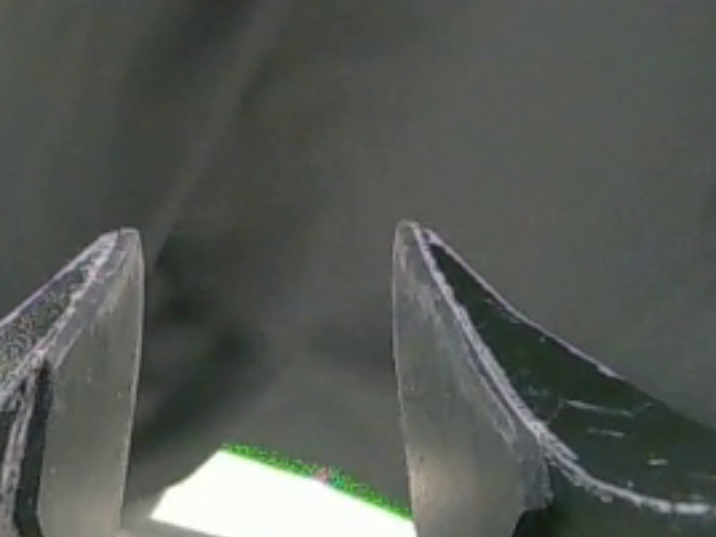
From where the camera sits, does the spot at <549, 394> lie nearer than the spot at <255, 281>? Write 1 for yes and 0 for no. 1
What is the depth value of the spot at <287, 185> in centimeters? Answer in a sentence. The camera's distance to the spot at <287, 185> comes out to 34.7 cm.
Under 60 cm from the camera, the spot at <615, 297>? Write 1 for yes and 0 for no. 1
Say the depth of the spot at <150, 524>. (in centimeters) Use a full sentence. Along the camera's viewing axis, the spot at <150, 524> is 41.5 cm out.
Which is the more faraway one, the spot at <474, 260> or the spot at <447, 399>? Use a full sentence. As for the spot at <474, 260> and the spot at <447, 399>, the farther away is the spot at <474, 260>.
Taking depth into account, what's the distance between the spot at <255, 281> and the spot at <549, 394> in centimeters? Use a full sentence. distance from the spot at <255, 281> to the spot at <549, 394> is roughly 27.5 cm
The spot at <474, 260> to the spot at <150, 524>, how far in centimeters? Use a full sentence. From the spot at <474, 260> to the spot at <150, 524> it is 16.2 cm.
